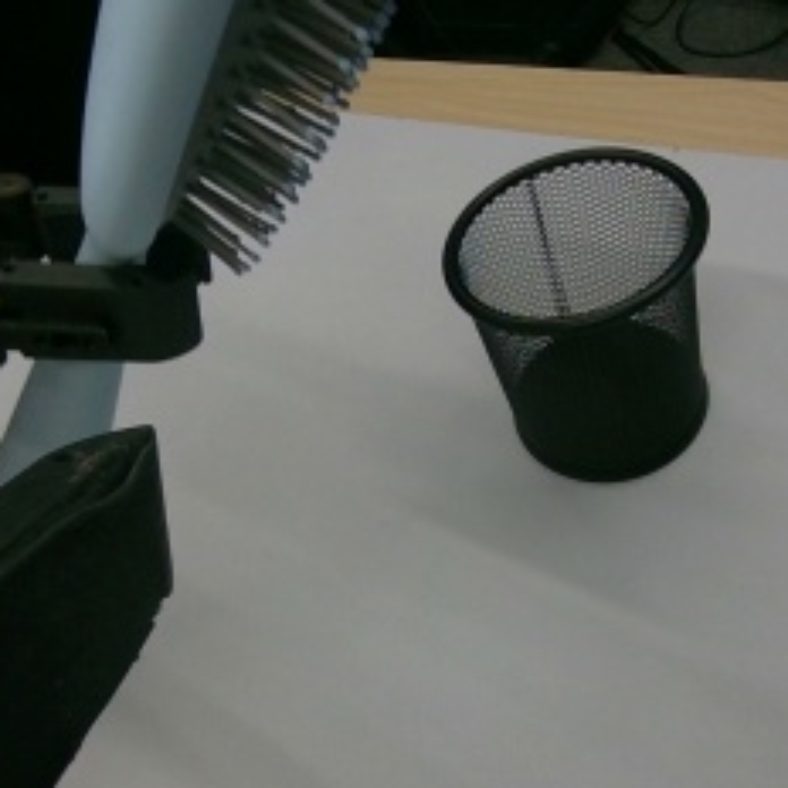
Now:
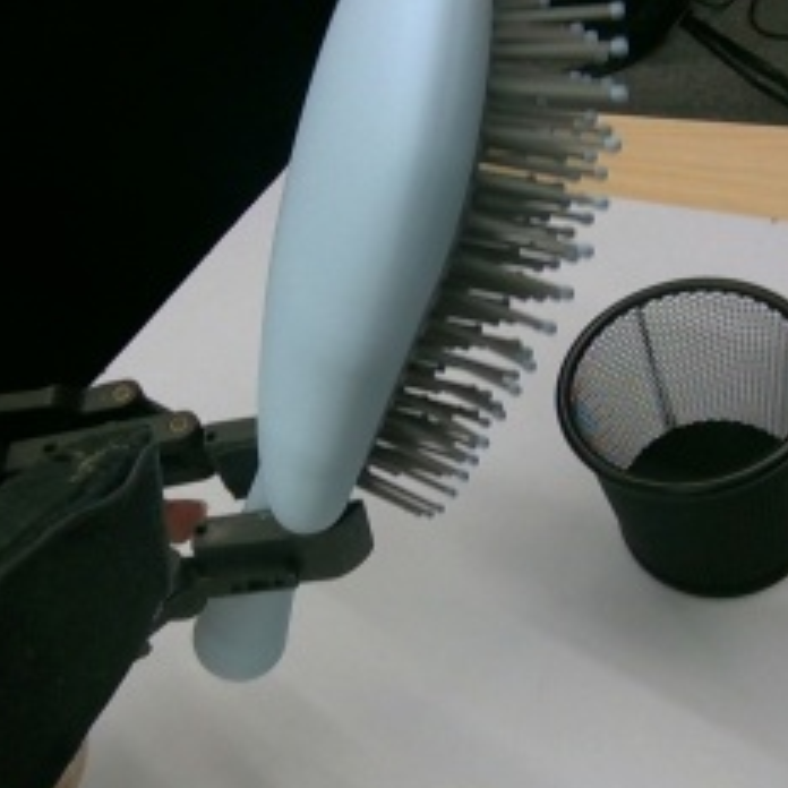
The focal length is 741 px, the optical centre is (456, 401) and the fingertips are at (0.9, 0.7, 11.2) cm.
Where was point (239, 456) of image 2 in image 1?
[70, 221]
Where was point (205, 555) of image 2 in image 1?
[10, 299]
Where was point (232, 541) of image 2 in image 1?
[38, 282]
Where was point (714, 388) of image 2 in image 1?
[606, 271]
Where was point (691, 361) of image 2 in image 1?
[584, 245]
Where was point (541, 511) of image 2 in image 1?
[424, 396]
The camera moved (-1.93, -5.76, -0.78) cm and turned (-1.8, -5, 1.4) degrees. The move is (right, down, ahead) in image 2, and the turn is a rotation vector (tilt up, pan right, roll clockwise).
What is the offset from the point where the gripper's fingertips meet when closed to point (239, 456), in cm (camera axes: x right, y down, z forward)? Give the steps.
Same point in image 1: (70, 221)
Lens distortion: small
Without the rotation = (70, 221) rotated by (1.8, 5, -1.4) degrees = (142, 212)
Disparity in y = 212 - 456 = -244 px
Pixels from centre = 212 - 401 = -189 px
Depth = (focal length * move down - pixels from centre * move ahead) / disparity = (741 * (-5.76) - (-189) * (-0.78)) / (-244) = (-4268.16 - 147.42) / (-244) = -4415.58 / (-244) = 18.1 cm
Right of the camera = (x - centre x) * depth / focal length = (239 - 456) * 18.1 / 741 = -5.3 cm
Down from the camera = (y - centre y) * depth / focal length = (456 - 401) * 18.1 / 741 = 1.3 cm
Offset = (right, down, depth) - fingertips = (-5.3, 1.3, 18.1) - (0.9, 0.7, 11.2) = (-6.2, 0.6, 6.9) cm
Between the fingers? no
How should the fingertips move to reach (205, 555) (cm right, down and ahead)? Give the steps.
Same point in image 1: (10, 299)
Lens distortion: small
Without the rotation = (10, 299) rotated by (1.8, 5, -1.4) degrees = (90, 290)
Disparity in y = 290 - 555 = -265 px
Pixels from centre = 290 - 401 = -111 px
Depth = (focal length * move down - pixels from centre * move ahead) / disparity = (741 * (-5.76) - (-111) * (-0.78)) / (-265) = (-4268.16 - 86.58) / (-265) = -4354.74 / (-265) = 16.4 cm
Right of the camera = (x - centre x) * depth / focal length = (205 - 456) * 16.4 / 741 = -5.6 cm
Down from the camera = (y - centre y) * depth / focal length = (555 - 401) * 16.4 / 741 = 3.4 cm
Offset = (right, down, depth) - fingertips = (-5.6, 3.4, 16.4) - (0.9, 0.7, 11.2) = (-6.5, 2.7, 5.2) cm
Between the fingers? no
